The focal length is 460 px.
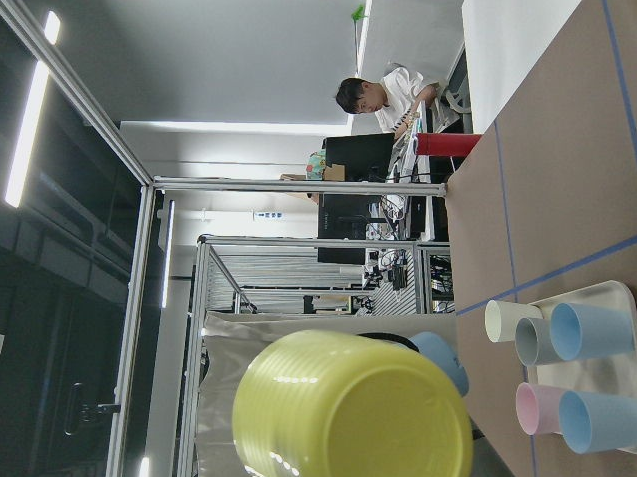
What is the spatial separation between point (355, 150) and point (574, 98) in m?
1.516

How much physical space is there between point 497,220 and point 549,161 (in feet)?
0.791

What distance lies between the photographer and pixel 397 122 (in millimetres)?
2666

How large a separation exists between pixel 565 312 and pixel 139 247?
3.637 feet

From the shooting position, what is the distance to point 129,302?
129.2 cm

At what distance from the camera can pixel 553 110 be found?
810 mm

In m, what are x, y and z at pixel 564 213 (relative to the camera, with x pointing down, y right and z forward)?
(-0.042, 0.412, 0.772)

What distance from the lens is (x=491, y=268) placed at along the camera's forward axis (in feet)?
3.537

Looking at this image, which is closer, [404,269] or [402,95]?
[404,269]

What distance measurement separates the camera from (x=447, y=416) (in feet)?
0.515

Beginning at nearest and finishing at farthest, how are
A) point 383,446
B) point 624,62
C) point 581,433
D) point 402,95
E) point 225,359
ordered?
point 383,446
point 581,433
point 624,62
point 225,359
point 402,95

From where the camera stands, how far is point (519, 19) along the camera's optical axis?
117.3 centimetres

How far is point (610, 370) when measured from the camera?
644 mm

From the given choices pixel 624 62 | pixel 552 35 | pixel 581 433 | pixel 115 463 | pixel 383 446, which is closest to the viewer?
pixel 383 446

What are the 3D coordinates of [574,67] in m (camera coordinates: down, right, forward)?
(-0.278, 0.416, 0.748)

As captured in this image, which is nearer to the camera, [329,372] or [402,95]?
[329,372]

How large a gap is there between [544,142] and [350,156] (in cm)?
144.8

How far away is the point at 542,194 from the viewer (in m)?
0.845

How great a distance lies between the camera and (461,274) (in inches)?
50.67

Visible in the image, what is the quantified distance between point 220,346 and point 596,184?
60.52 inches

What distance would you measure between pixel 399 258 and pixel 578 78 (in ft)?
5.011

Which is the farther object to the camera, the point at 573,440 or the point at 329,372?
the point at 573,440

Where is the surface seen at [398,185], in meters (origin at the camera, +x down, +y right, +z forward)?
(-0.163, 0.246, 1.421)
